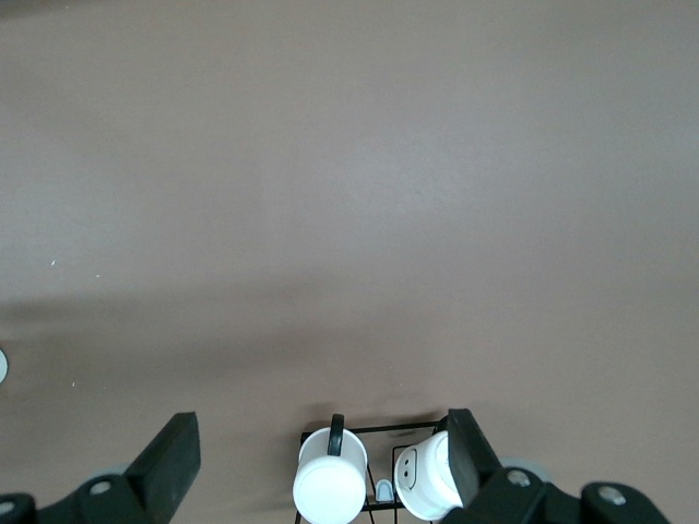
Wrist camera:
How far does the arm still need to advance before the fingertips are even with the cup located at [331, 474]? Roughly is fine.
11 in.
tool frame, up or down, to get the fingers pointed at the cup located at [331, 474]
Down.
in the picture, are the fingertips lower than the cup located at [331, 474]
No.
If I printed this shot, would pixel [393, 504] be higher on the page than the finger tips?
No.
